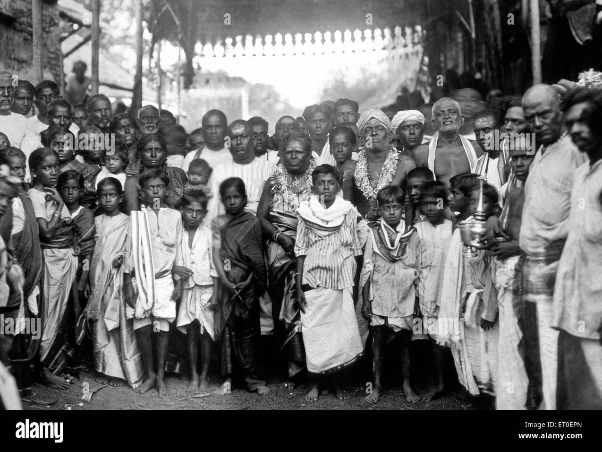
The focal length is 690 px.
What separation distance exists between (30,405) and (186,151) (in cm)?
245

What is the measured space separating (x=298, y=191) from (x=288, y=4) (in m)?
3.60

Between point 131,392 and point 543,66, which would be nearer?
point 131,392

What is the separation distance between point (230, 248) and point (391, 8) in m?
4.17

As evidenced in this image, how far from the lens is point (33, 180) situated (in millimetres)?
5259

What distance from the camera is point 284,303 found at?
207 inches

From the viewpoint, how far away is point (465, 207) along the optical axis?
16.1ft

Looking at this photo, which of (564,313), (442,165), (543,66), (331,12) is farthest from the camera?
(331,12)

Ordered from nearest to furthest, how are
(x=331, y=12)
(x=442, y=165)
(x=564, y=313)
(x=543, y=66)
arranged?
(x=564, y=313), (x=442, y=165), (x=543, y=66), (x=331, y=12)

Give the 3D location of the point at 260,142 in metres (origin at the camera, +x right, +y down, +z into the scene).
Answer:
(-0.34, -0.72, 5.88)

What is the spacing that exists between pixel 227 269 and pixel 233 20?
12.6 feet

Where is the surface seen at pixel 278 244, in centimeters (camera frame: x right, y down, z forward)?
(-18, 14, 531)

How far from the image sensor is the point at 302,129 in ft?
19.5

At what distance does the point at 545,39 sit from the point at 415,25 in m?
2.18

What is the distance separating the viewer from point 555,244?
454 cm

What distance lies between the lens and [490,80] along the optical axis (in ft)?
25.7

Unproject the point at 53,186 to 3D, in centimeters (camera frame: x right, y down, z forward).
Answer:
(-189, -30, 523)

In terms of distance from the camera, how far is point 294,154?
5.25m

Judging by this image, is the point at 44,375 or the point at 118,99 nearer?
the point at 44,375

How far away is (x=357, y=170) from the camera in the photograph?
5.32 meters

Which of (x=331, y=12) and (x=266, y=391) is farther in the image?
(x=331, y=12)

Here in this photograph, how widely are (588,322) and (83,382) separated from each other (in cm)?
363

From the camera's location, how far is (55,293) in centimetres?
523
